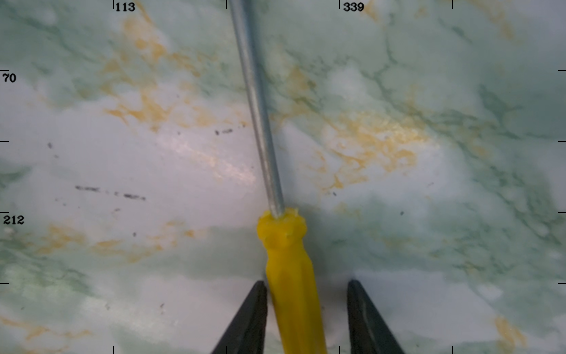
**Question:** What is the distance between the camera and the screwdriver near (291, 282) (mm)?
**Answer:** 83 mm

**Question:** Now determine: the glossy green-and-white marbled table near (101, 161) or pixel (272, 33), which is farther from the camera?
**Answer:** The glossy green-and-white marbled table near (101, 161)

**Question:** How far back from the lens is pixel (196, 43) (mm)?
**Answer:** 73 mm

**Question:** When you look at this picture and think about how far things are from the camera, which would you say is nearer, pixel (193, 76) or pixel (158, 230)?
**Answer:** Pixel (193, 76)

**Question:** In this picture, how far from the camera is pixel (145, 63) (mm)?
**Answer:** 77 mm

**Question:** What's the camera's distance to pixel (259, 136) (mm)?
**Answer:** 77 mm

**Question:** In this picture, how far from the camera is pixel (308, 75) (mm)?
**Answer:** 72 mm

